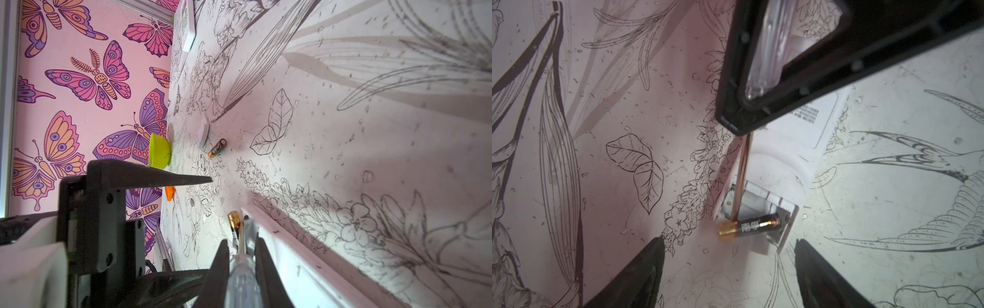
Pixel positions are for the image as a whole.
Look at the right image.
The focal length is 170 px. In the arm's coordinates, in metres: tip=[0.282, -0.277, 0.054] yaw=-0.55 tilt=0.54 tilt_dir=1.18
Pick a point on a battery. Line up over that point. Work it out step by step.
Battery: at (750, 226)
Going straight down, the gripper lands at: (730, 230)
Error right in the picture ≈ 0.014 m
Error up in the picture ≈ 0.004 m
Picture right, in the arm's axes = (cos(yaw), sin(yaw)) = (cos(-0.55), sin(-0.55)) = (0.853, -0.523)
Picture up, in the arm's axes = (-sin(yaw), cos(yaw)) = (0.523, 0.853)
Move = error right · picture right + error up · picture up = 0.014 · (0.853, -0.523) + 0.004 · (0.523, 0.853) = (0.014, -0.004) m
New position = tip + move = (0.282, -0.277) + (0.014, -0.004) = (0.296, -0.281) m
Distance to move = √(0.014² + (-0.004)²) = 0.015 m
Lined up to begin with (within 0.02 m)? 0.015 < 0.02, so yes
